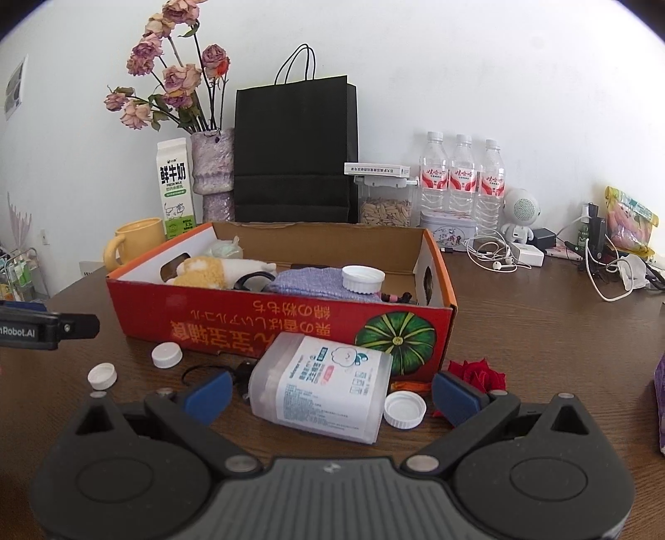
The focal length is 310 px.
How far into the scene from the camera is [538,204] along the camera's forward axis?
0.53 m

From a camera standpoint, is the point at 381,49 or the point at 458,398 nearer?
the point at 458,398

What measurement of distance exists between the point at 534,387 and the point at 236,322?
0.857 feet

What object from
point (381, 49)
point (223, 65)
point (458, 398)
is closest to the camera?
point (458, 398)

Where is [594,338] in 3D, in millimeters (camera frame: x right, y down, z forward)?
(322, 48, 277)

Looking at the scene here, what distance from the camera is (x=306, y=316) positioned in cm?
22.3

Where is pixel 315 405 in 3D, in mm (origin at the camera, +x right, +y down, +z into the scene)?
(-11, 61, 173)

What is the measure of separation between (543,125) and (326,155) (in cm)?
50.1

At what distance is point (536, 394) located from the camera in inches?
8.41

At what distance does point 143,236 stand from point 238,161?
0.27 m

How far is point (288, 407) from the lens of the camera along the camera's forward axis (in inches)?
6.98

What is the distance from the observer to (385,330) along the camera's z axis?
216 mm

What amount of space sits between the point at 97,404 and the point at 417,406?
19.3 cm

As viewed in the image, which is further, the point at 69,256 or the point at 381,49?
the point at 69,256

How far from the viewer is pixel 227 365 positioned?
0.834ft

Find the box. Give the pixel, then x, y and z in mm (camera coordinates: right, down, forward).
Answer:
[291, 328], at (-32, 22, 232)

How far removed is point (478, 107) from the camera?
1.701 feet

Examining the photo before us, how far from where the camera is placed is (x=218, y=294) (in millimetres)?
229
